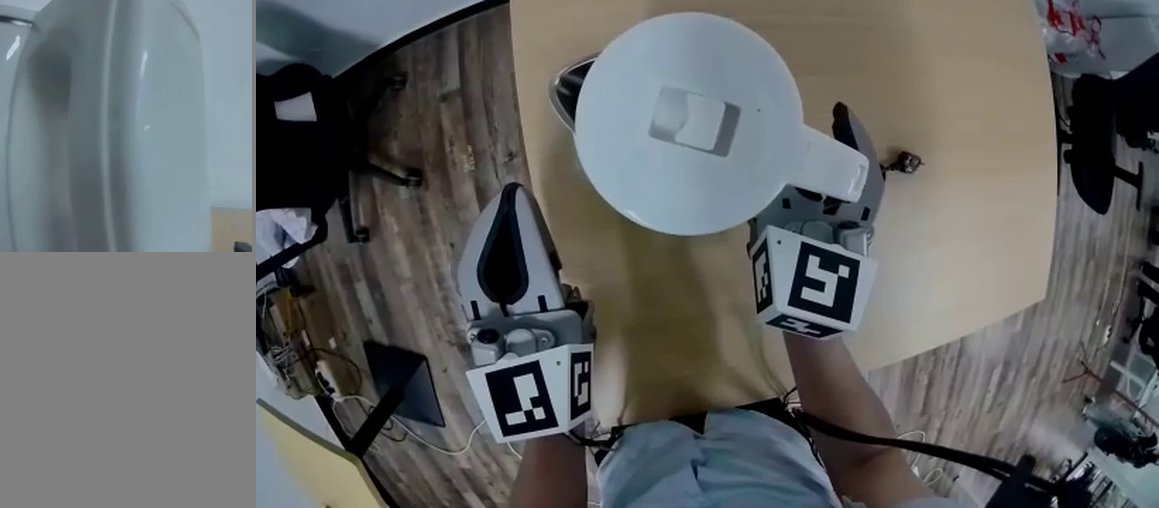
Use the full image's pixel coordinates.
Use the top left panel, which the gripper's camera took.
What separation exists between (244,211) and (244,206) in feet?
0.132

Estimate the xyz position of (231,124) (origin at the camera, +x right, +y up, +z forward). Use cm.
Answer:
(38.8, 1.5, 59.6)

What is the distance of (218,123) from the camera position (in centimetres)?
61.5

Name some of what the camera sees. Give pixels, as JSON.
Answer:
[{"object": "handle", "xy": [145, 164]}]

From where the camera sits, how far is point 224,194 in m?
0.564

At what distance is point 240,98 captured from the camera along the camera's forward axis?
0.597 meters

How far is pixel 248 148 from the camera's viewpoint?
0.558 meters

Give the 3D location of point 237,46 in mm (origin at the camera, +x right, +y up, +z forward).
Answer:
(432, 355, 634)

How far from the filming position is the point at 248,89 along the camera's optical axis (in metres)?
0.592

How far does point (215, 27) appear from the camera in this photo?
2.231 ft

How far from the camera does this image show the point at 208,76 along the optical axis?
657 mm

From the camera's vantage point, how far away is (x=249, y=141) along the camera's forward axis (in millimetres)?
561

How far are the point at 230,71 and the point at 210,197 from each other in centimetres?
51.3
